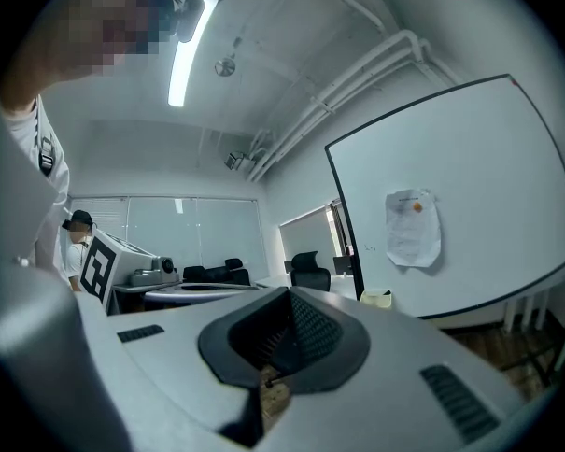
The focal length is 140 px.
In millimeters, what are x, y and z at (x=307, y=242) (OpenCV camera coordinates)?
(441, 289, 2440)

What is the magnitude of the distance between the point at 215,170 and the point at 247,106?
138.3 cm

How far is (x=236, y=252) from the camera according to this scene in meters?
2.50

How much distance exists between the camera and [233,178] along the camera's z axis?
2.83m

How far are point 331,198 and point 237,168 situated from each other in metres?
2.11

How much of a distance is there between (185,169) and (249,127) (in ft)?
4.99

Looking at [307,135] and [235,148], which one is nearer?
[307,135]

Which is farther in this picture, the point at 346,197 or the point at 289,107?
the point at 289,107

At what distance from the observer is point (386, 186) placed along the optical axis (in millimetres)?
486

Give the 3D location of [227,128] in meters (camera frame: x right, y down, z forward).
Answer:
(-1.131, -1.960, 2.400)

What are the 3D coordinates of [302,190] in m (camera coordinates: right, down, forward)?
(0.344, -0.633, 2.412)

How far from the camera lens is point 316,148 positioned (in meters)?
2.08

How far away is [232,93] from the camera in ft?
5.56

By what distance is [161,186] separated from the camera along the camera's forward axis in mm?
2013

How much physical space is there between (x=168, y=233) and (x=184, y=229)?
270 millimetres

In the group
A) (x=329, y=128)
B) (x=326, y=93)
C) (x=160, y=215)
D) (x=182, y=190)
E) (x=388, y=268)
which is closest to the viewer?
(x=388, y=268)

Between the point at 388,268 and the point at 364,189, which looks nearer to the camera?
the point at 388,268

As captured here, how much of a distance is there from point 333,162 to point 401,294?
67.3 centimetres

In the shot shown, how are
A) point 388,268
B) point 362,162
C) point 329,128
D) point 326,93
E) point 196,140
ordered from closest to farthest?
point 388,268 < point 362,162 < point 326,93 < point 329,128 < point 196,140

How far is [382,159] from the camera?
19.14 inches

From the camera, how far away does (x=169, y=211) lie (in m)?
2.04

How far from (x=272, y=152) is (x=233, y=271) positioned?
2107 millimetres

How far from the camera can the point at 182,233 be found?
208.6cm
